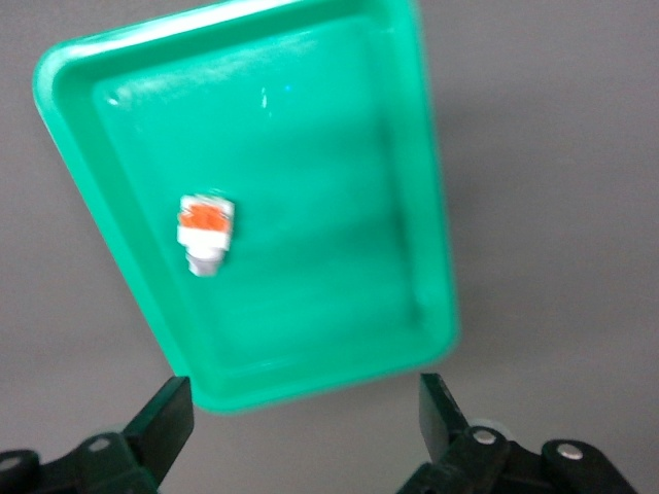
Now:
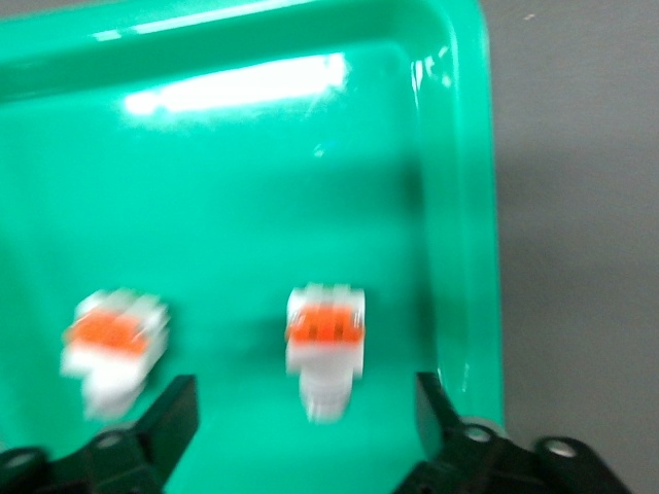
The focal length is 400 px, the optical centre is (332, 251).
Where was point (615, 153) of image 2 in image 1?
[499, 78]
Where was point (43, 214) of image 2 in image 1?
[144, 148]
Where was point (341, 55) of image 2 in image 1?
[332, 28]
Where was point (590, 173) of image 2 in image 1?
[486, 92]
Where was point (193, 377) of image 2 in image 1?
on the gripper
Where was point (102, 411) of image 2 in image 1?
[201, 270]
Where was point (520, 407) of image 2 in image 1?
[458, 247]
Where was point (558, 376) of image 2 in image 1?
[479, 224]
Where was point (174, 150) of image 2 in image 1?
[230, 97]
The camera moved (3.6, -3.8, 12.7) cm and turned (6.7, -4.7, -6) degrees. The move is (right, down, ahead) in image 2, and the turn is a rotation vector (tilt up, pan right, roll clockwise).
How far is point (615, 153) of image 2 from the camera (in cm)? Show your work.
Match in image 1: (499, 78)
Lens distortion: small
With the camera's turn undone = (499, 78) rotated by (-6.7, 4.7, 6) degrees = (546, 145)
Shift in x = 546 - 615 = -69 px
Pixels from centre = 546 - 332 = 214 px
Depth = (focal length · move right - pixels from centre · move ahead) / shift = (400 · 3.6 - 214 · 12.7) / (-69) = (1440 - 2717.8) / (-69) = -1277.8 / (-69) = 18.5 cm
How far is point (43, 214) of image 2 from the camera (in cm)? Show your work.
Match in image 1: (144, 148)
Lens distortion: small
With the camera's turn undone = (144, 148) rotated by (-6.7, 4.7, 6) degrees = (195, 183)
Shift in x = 195 - 43 = 152 px
Pixels from centre = 195 - 332 = -137 px
Depth = (focal length · move right - pixels from centre · move ahead) / shift = (400 · 3.6 - (-137) · 12.7) / 152 = (1440 - (-1739.9)) / 152 = 3179.9 / 152 = 20.9 cm
